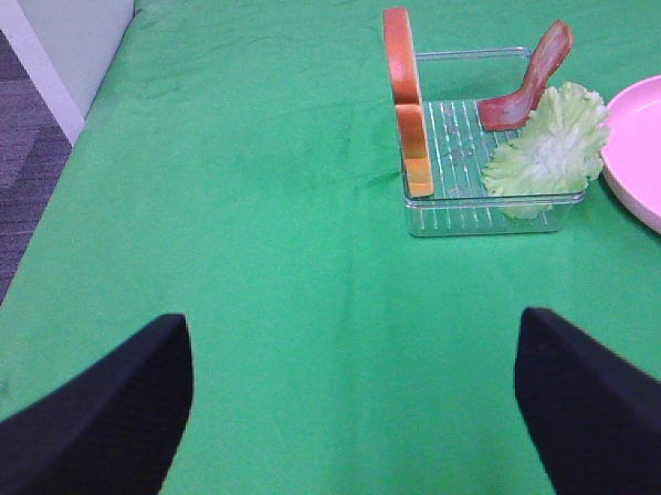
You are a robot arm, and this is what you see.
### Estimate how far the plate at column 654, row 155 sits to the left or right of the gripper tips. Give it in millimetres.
Approximately 268 mm to the right.

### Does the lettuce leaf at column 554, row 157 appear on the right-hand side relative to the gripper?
Yes

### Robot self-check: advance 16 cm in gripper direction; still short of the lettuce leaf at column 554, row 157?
Yes

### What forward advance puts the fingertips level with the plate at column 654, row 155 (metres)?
0.355 m more.

